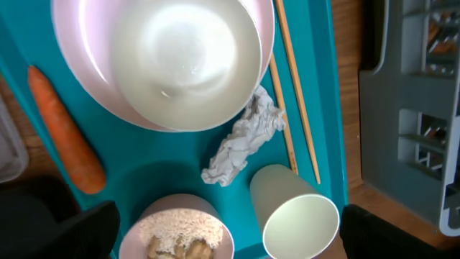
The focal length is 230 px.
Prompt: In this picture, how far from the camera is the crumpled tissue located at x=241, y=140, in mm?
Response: ~223 mm

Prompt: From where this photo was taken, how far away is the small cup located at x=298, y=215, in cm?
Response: ~25.5 cm

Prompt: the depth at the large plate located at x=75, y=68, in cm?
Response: ~19.9 cm

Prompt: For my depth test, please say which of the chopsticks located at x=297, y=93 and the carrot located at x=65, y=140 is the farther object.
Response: The chopsticks

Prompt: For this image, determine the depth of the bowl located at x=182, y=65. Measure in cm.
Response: ~22.7 cm

